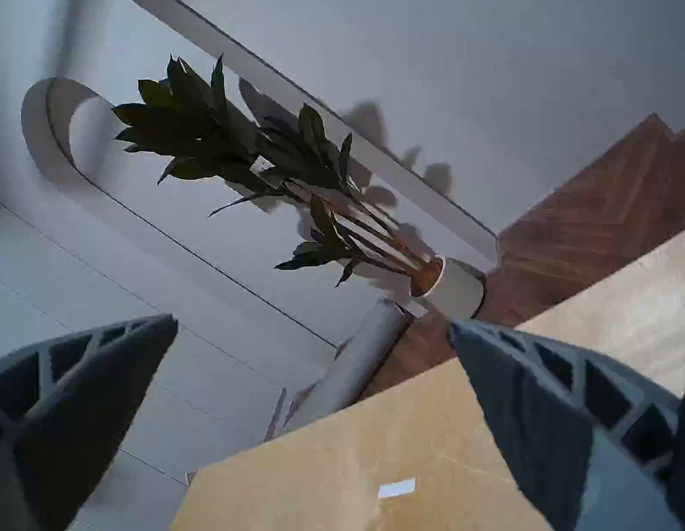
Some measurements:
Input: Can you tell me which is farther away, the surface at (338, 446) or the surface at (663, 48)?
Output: The surface at (663, 48), I'd say.
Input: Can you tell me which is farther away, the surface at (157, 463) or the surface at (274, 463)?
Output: The surface at (157, 463), I'd say.
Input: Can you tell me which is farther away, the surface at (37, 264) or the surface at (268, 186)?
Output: The surface at (37, 264), I'd say.
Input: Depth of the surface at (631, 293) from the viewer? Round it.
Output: The camera is 25 cm from the surface at (631, 293).
